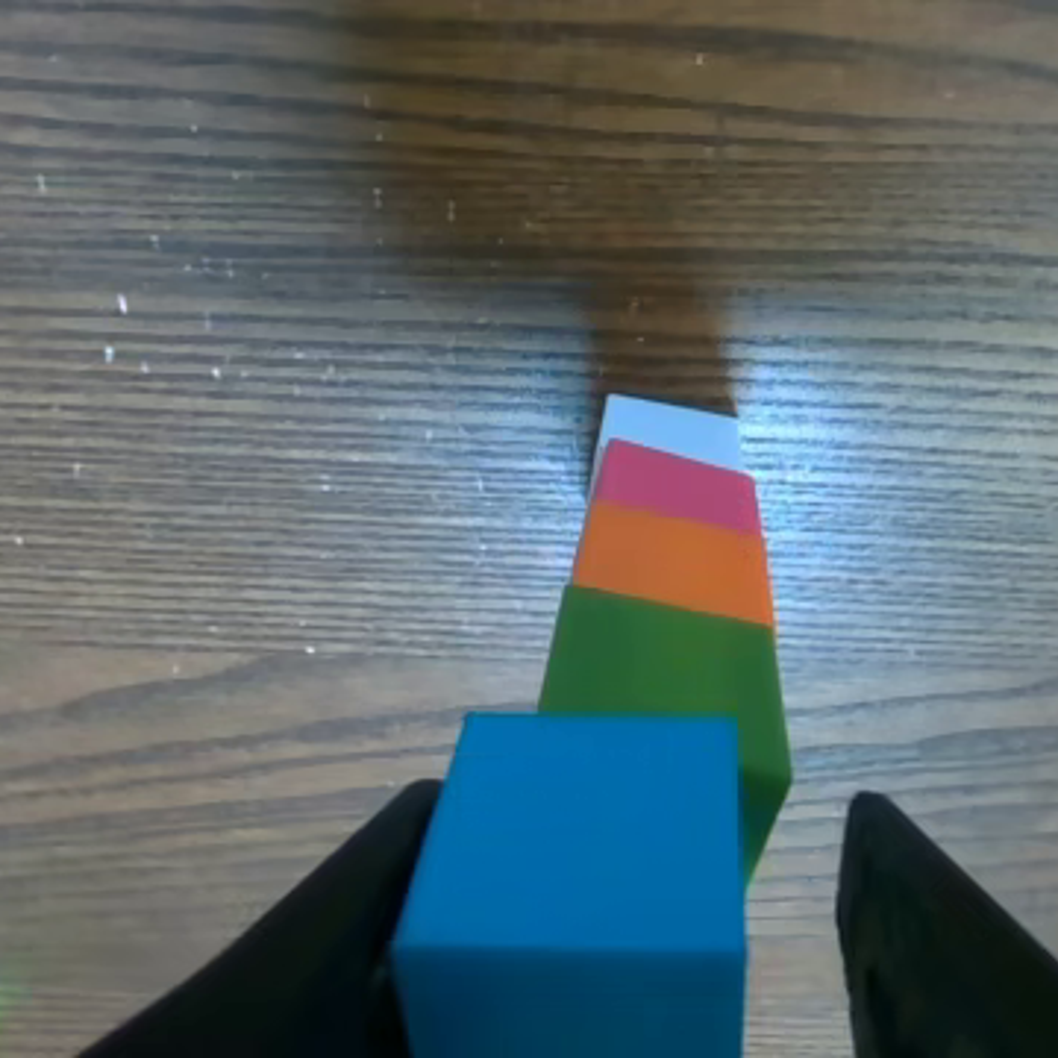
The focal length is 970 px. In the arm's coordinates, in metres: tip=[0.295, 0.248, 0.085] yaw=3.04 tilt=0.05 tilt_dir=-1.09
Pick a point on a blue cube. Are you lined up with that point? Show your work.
Blue cube: at (580, 880)
Where the gripper would land: (663, 467)
Offset right in the picture ≈ -0.004 m
Offset up in the picture ≈ 0.015 m (measured in the arm's xy plane; from this camera angle, the point appears below the landing spot)
Picture right, in the arm's axes = (cos(yaw), sin(yaw)) = (cos(3.04), sin(3.04)) = (-0.995, 0.101)
Picture up, in the arm's axes = (-sin(yaw), cos(yaw)) = (-0.101, -0.995)
Move = offset right × picture right + offset up × picture up = -0.004 × (-0.995, 0.101) + 0.015 × (-0.101, -0.995) = (0.002, -0.015) m
Target = tip + move = (0.295, 0.248) + (0.002, -0.015) = (0.297, 0.233) m
Distance to move = √(0.002² + (-0.015)²) = 0.015 m
Lined up (within 0.02 m)? 0.015 < 0.02, so yes
